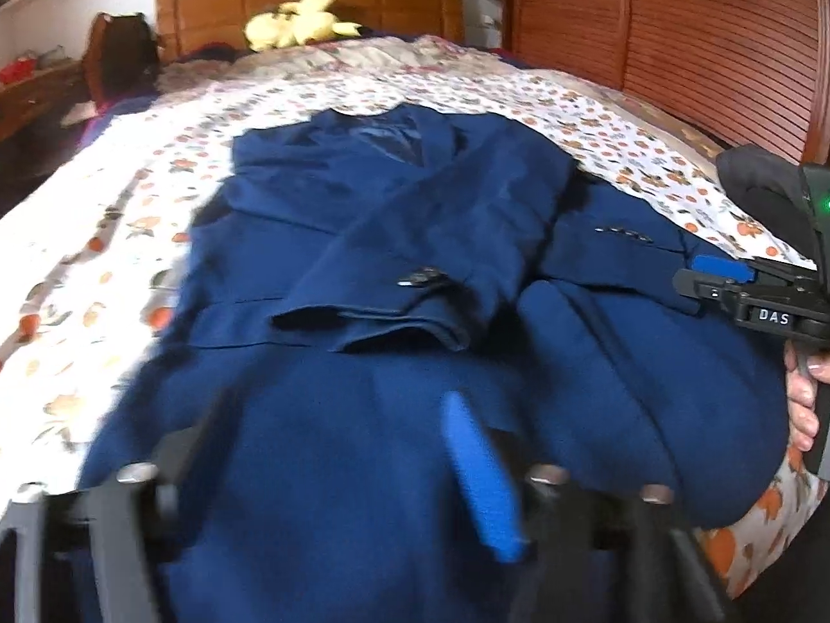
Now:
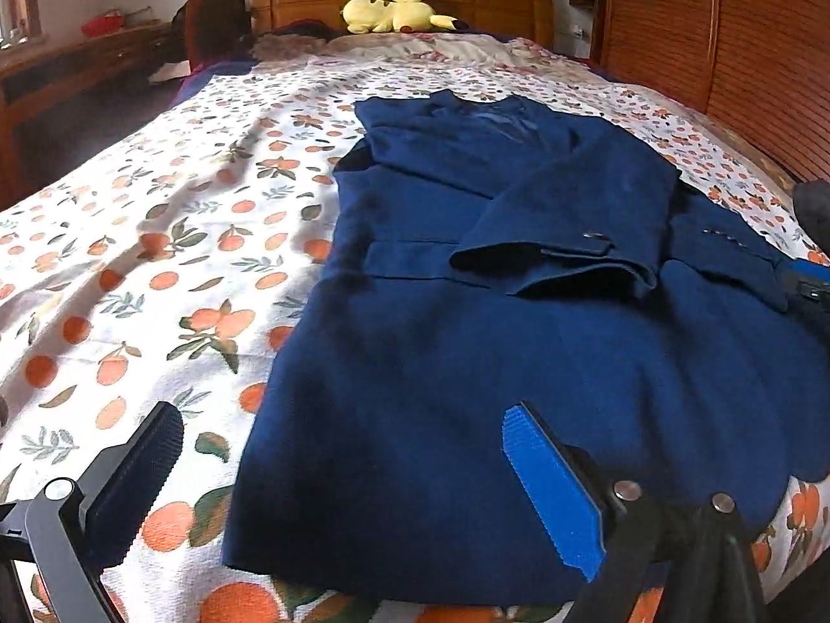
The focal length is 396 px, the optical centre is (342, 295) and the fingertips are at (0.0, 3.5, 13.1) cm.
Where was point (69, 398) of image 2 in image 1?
out of view
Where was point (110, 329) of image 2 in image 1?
out of view
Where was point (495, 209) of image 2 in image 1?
[330, 252]
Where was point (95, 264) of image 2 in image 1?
out of view
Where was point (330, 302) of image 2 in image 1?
[146, 385]
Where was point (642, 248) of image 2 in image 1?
[499, 273]
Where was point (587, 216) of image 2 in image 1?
[441, 241]
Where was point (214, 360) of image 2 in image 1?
[59, 448]
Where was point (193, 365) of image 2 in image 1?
[46, 453]
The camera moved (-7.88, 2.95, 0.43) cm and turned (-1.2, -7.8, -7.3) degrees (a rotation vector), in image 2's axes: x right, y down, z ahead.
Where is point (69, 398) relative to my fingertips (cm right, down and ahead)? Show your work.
Same point in image 1: out of view, so can't triangulate
Estimated depth ≈ 16.5 cm
Right of the camera ≈ -14.3 cm
Down from the camera ≈ 5.4 cm
Offset = (right, down, depth) - fingertips = (-14.3, 5.4, 16.5) - (0.0, 3.5, 13.1) = (-14.3, 1.9, 3.4) cm
Would closing now pinch that exact spot? no
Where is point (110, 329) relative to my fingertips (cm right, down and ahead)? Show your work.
Same point in image 1: out of view, so can't triangulate
Estimated depth ≈ 20.6 cm
Right of the camera ≈ -13.9 cm
Down from the camera ≈ 2.0 cm
Offset = (right, down, depth) - fingertips = (-13.9, 2.0, 20.6) - (0.0, 3.5, 13.1) = (-13.9, -1.5, 7.5) cm
Would closing now pinch that exact spot? no
